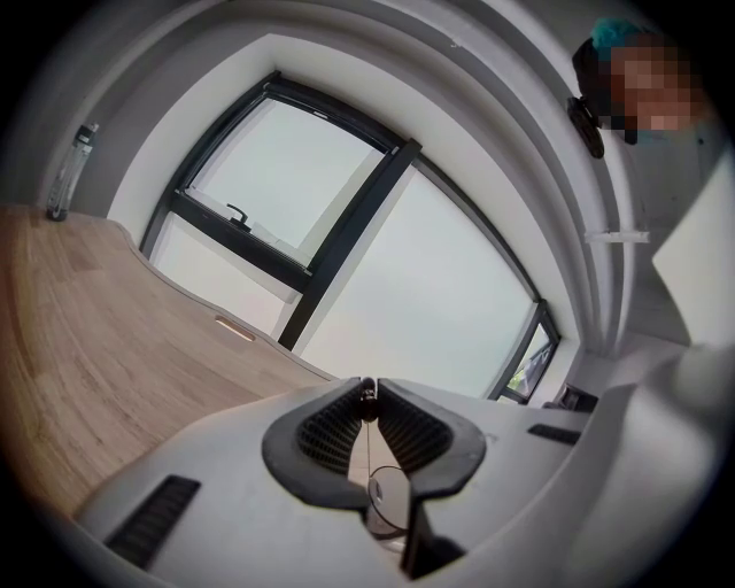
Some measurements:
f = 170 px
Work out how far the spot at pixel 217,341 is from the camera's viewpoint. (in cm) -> 28.9 cm
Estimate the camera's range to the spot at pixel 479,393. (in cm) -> 120.0 cm
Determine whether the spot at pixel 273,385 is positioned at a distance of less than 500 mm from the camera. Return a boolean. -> true
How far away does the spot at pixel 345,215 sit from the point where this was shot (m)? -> 0.707 m
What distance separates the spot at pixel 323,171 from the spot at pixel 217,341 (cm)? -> 82.8 cm
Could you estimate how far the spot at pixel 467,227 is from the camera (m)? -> 0.960 m
